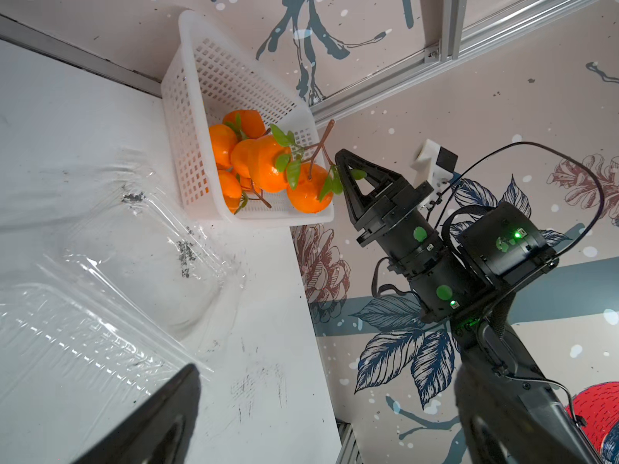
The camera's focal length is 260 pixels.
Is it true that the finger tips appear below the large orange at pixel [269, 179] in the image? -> yes
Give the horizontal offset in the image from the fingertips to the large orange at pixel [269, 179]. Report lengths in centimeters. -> 7.5 cm to the left
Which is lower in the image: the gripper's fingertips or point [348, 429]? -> point [348, 429]
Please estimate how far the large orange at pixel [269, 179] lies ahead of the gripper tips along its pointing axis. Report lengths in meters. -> about 0.272 m
